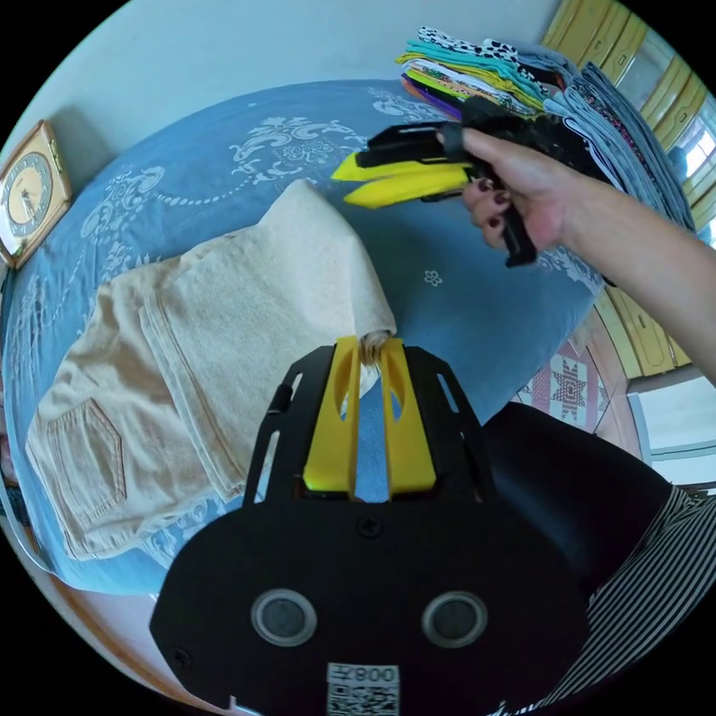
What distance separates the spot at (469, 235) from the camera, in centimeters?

40.9 cm.

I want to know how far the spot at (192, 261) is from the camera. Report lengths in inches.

13.1 in.

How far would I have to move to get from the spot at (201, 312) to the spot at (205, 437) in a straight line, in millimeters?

181 mm.

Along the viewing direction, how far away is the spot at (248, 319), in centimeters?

31.7 cm.

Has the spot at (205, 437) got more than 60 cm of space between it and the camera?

Nope.

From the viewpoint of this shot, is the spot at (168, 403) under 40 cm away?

Yep.

